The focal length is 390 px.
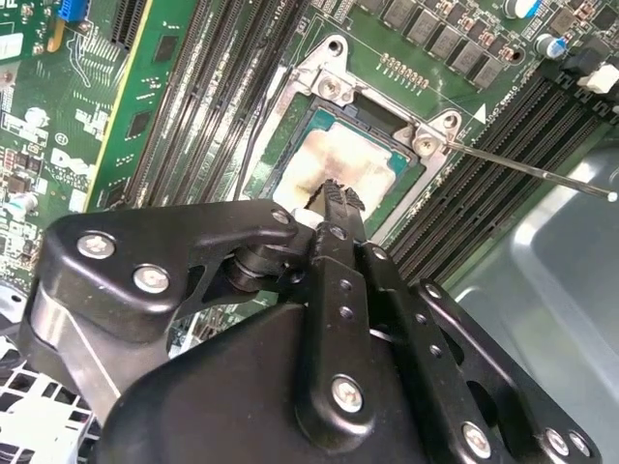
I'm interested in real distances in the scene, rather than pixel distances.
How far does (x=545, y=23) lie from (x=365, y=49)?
66mm

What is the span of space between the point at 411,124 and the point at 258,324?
11.2 centimetres

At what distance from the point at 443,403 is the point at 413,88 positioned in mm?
120

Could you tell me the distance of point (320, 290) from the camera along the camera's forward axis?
0.085 metres

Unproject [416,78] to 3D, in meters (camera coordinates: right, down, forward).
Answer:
(0.042, -0.059, 0.148)

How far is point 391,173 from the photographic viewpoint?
0.162m

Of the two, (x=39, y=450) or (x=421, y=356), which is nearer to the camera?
(x=421, y=356)

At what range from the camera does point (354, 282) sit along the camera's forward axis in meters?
0.095

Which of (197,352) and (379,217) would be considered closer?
(197,352)

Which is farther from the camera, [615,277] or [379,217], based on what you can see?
[379,217]

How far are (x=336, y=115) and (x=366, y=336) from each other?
0.329 feet

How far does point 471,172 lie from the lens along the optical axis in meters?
0.166

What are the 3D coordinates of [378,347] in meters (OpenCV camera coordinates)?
(0.016, 0.027, 0.088)

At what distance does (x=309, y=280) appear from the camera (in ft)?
0.310

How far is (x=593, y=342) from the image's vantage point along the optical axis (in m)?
0.135

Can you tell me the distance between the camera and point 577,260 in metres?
0.155

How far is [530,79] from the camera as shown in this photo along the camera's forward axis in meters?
0.148
